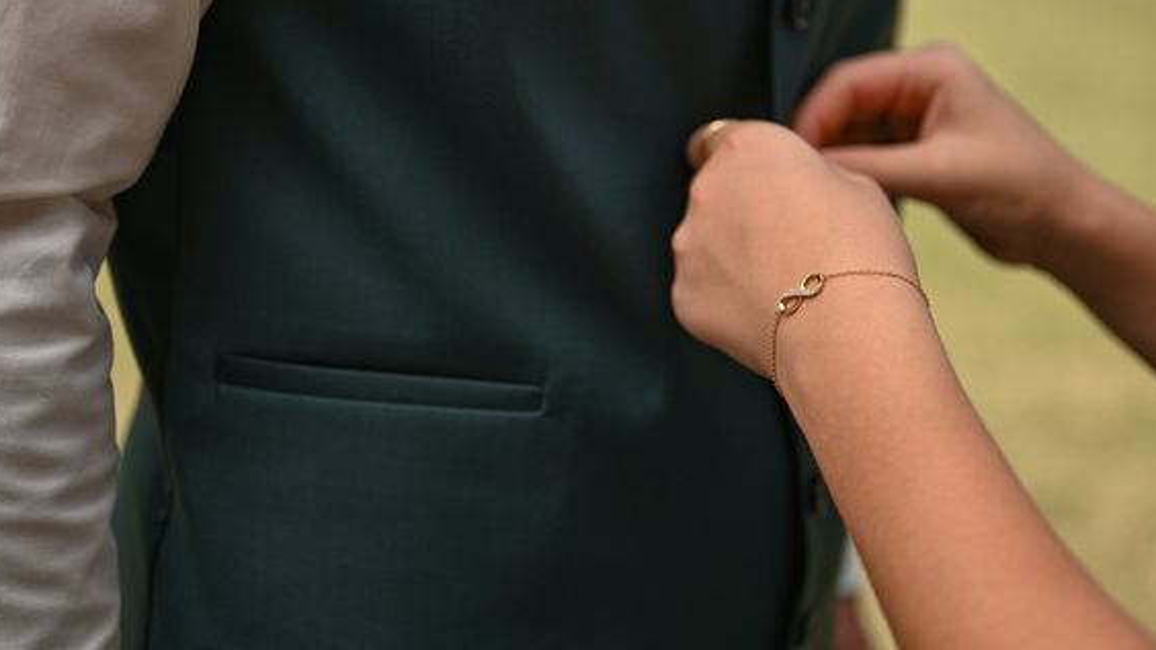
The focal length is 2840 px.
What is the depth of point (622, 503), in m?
0.997
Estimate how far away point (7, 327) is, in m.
0.861
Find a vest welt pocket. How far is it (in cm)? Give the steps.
Position in the image: (376, 386)
Edge pixels: (216, 370), (540, 402)
Size in pixels = sqrt((540 - 216)^2 + (402 - 370)^2) = 326 px
Actual size: about 11.0 cm
Depth = focal length * actual size / size in pixels = 2840 * 11.0 / 326 = 95.8 cm
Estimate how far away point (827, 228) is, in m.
0.899
